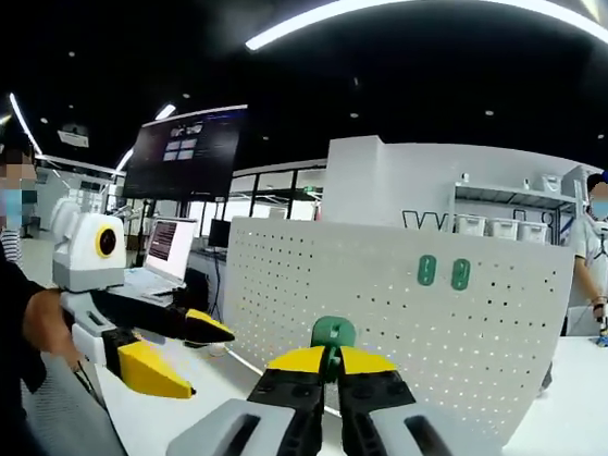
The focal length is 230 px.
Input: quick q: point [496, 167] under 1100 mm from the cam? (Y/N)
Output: N
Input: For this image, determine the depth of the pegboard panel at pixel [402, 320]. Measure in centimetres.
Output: Looks like 30.3 cm.
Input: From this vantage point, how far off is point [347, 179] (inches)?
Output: Point [347, 179] sits about 116.0 in away.
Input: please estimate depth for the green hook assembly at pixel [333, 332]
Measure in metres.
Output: Around 0.121 m.
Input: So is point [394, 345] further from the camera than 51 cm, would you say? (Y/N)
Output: N
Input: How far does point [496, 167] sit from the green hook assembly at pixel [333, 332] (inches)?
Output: Roughly 120.1 in.
